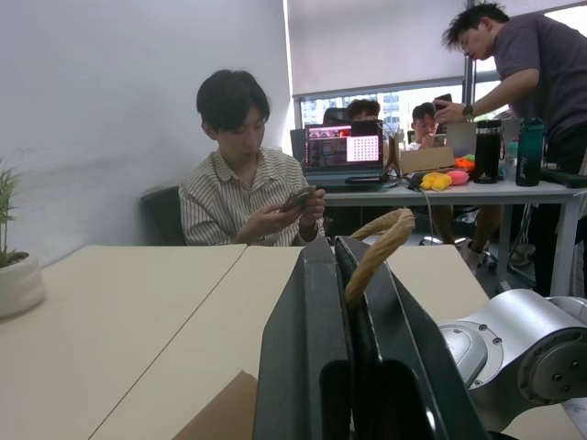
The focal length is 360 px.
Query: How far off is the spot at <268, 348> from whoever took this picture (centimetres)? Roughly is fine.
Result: Approx. 7 centimetres.
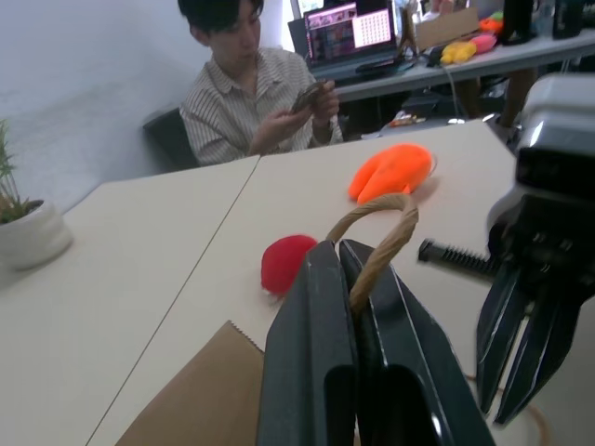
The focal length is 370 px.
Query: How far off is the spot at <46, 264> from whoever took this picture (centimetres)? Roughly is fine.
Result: Approx. 61 centimetres.
